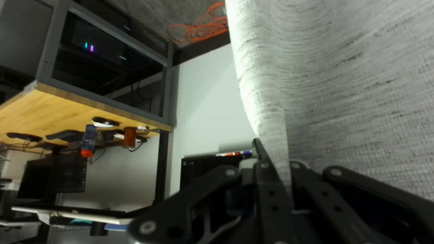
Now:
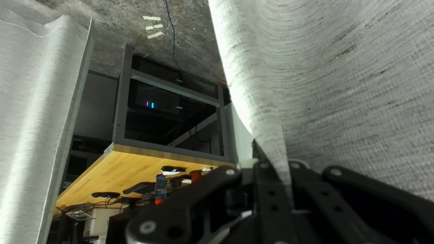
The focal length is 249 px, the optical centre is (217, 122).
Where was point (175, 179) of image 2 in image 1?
[107, 132]
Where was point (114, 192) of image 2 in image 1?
[35, 136]
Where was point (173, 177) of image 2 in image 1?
[105, 130]
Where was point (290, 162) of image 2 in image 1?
on the gripper
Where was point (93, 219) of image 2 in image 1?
[6, 160]
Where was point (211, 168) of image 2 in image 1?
[146, 127]
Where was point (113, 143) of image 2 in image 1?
[36, 81]
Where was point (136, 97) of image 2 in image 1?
[72, 35]
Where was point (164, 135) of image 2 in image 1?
[102, 84]
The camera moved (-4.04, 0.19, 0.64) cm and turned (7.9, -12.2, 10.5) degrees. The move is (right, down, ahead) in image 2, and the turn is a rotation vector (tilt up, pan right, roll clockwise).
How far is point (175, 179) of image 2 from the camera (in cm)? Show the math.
Same point in image 1: (107, 132)
Lens distortion: small
Corrected for the turn = (107, 132) rotated by (-7.9, 12.2, -10.5) degrees = (171, 179)
Parallax in x = 171 - 175 = -4 px, too small to triangulate
Estimated depth ~ 214.4 cm
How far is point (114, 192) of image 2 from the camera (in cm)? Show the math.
Same point in image 1: (35, 136)
Lens distortion: small
Corrected for the turn = (35, 136) rotated by (-7.9, 12.2, -10.5) degrees = (111, 193)
Parallax in x = 111 - 114 = -3 px, too small to triangulate
Estimated depth ~ 256.0 cm
